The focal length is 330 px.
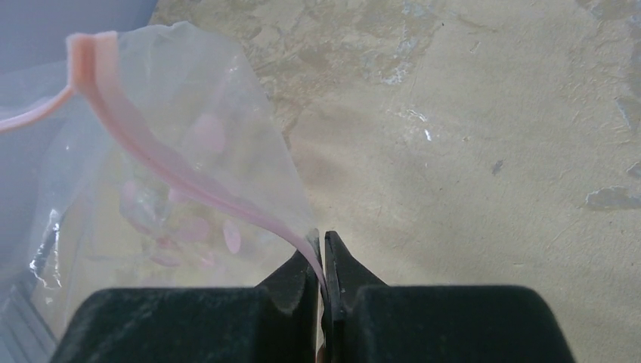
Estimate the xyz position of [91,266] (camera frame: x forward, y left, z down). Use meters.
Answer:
(0.378, 0.274, 0.094)

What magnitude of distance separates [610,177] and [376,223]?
0.480 ft

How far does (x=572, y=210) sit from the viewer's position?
0.20 m

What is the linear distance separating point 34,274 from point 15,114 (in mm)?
201

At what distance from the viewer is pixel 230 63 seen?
354 mm

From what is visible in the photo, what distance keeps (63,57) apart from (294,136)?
1.140 feet

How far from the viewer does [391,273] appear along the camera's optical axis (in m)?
0.24

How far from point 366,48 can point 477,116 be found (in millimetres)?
113

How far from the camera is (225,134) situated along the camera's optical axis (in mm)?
336

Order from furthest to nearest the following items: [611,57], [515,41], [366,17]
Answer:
[366,17]
[515,41]
[611,57]

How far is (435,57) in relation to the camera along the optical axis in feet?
0.83

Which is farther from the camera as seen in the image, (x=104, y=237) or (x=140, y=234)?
(x=104, y=237)

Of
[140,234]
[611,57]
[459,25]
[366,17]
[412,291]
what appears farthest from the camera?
[140,234]

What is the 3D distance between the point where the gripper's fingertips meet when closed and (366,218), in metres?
0.11

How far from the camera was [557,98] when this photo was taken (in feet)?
0.69

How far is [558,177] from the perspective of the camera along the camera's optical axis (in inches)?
8.00

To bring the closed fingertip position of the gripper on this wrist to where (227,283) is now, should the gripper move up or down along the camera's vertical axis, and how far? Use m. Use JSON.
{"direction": "down", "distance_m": 0.063}

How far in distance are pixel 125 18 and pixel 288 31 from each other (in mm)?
280

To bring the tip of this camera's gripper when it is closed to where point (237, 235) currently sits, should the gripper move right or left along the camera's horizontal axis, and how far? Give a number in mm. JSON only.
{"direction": "left", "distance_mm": 80}

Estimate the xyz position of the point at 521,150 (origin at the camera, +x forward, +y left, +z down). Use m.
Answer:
(0.216, -0.129, -0.024)

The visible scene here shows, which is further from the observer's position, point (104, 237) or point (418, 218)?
point (104, 237)

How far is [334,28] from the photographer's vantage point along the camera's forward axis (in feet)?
1.00

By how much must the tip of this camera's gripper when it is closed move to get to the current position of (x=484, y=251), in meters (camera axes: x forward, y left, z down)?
(0.066, -0.106, 0.017)

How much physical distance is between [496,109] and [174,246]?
31.5cm

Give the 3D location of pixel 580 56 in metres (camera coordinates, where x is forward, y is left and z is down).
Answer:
(0.211, -0.165, -0.084)

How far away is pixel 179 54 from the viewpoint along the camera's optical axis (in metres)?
0.39

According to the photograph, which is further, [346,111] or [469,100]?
[346,111]
